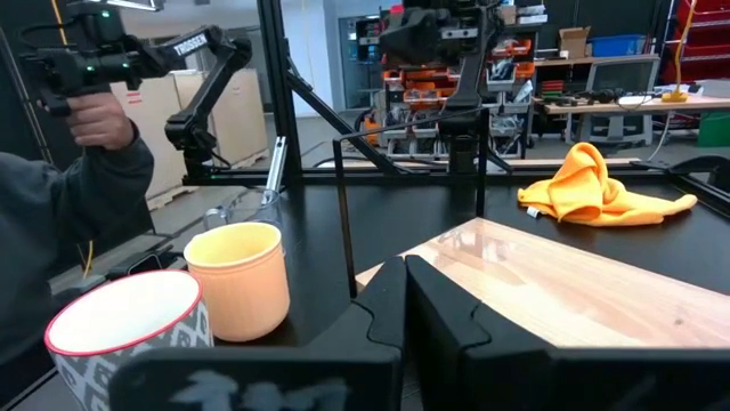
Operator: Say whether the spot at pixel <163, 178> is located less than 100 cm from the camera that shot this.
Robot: nope
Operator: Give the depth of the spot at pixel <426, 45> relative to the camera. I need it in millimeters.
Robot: ~461 mm
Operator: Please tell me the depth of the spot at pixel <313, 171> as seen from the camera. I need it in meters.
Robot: ~0.818 m
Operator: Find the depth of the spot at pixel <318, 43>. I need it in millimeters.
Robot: ~4649 mm
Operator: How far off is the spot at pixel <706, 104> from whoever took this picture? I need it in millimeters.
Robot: ~2063 mm
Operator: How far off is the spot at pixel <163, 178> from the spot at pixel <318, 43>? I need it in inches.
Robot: ~104.8 in
